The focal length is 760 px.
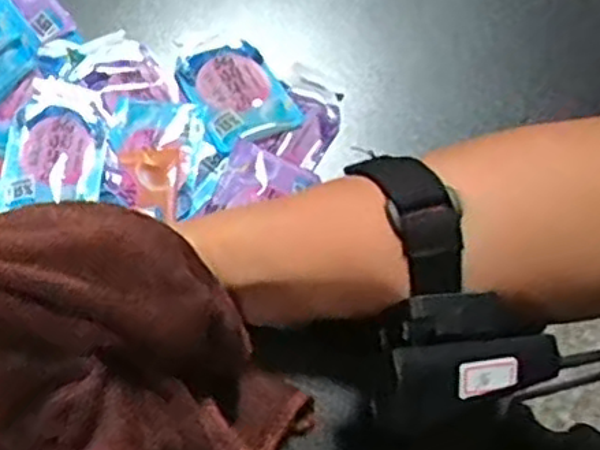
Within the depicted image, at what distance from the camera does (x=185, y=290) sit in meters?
0.28

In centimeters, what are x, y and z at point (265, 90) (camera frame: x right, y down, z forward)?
(-1.8, -7.0, 40.5)

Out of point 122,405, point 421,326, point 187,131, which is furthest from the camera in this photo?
point 187,131

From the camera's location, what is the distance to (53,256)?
0.25 meters

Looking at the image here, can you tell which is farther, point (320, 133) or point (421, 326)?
point (320, 133)

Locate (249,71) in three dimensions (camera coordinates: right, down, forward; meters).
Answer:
(-0.027, -0.081, 0.409)

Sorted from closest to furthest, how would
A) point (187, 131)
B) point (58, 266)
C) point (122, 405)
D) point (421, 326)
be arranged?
1. point (58, 266)
2. point (122, 405)
3. point (421, 326)
4. point (187, 131)

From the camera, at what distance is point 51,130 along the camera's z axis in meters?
0.36

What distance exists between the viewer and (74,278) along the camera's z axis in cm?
24.9

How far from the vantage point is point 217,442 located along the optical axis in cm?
29.2

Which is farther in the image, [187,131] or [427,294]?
[187,131]

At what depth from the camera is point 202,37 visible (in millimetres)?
426

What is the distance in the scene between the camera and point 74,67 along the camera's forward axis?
395 mm

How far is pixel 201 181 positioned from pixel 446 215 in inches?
4.51

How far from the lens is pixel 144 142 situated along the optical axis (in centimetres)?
37.5

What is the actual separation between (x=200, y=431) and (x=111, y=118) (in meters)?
0.17

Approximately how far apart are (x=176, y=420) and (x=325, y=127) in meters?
0.18

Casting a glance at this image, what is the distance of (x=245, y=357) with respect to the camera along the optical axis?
0.31 meters

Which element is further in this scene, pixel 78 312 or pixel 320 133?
pixel 320 133

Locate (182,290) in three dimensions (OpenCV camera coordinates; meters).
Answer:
(-0.043, 0.024, 0.280)

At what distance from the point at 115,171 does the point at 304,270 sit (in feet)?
0.36

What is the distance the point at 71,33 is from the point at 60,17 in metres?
0.01

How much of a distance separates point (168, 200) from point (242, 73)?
0.09 metres
